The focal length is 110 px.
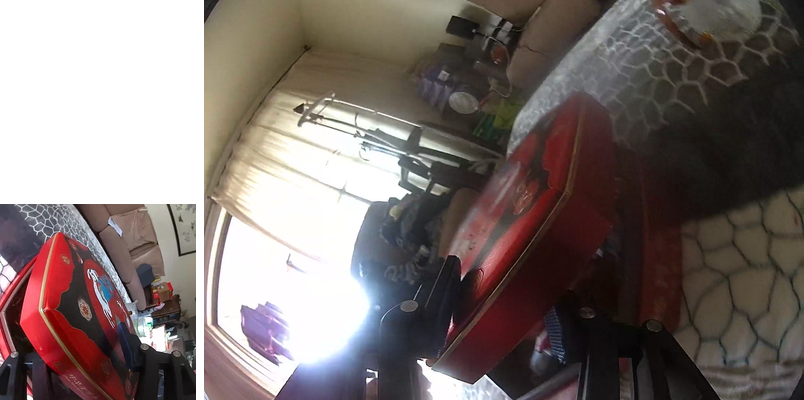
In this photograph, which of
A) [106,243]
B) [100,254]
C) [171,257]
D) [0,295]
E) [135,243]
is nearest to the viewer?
[0,295]

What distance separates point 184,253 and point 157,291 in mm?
993

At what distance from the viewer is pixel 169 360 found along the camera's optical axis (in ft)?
0.218

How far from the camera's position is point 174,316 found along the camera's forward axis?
8.030 feet

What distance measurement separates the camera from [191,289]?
216.6 cm

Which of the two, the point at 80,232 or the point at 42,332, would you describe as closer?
the point at 42,332

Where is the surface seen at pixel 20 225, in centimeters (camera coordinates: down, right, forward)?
(-14.7, -14.9, 14.6)

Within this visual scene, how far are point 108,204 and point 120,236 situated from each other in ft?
1.623

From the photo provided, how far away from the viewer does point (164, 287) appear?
2.147 metres

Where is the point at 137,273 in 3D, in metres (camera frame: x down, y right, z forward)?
(-0.410, 0.573, 1.551)

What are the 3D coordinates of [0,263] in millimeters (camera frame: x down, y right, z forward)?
(-55, -144, 115)

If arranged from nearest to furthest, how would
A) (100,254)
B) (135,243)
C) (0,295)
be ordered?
(0,295), (100,254), (135,243)

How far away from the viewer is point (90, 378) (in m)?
0.065

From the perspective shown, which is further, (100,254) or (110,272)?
(110,272)

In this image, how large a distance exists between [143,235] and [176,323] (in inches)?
110.81

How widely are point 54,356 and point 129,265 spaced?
4.105ft

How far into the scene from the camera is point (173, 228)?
1256mm

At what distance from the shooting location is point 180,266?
180.9 centimetres

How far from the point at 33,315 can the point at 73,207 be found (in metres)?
0.496

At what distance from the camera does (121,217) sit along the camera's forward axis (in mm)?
1058

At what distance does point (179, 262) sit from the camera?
174.0 centimetres

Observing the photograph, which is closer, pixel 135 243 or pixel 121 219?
pixel 121 219

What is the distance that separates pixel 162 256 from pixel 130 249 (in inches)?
33.21
